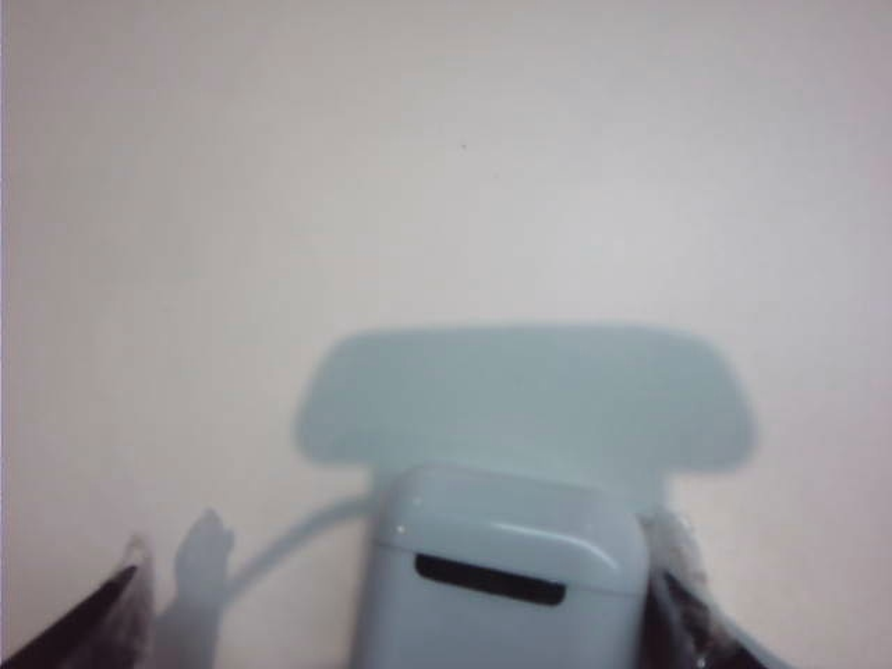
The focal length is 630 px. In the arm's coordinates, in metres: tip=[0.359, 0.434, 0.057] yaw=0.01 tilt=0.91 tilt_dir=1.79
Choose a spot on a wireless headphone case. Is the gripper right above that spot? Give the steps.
Wireless headphone case: at (503, 579)
Where the gripper would land: (394, 579)
Error right in the image ≈ 0.016 m
Error up in the image ≈ 0.000 m
Image right, in the arm's axes = (cos(yaw), sin(yaw)) = (cos(0.01), sin(0.01)) = (1.000, 0.010)
Image up, in the arm's axes = (-sin(yaw), cos(yaw)) = (-0.010, 1.000)
Move = error right × image right + error up × image up = 0.016 × (1.000, 0.010) + 0.000 × (-0.010, 1.000) = (0.016, 0.000) m
Target = tip + move = (0.359, 0.434) + (0.016, 0.000) = (0.375, 0.434) m
Distance to move = √(0.016² + 0.000²) = 0.016 m
Lined up (within 0.02 m)? 0.016 < 0.02, so yes
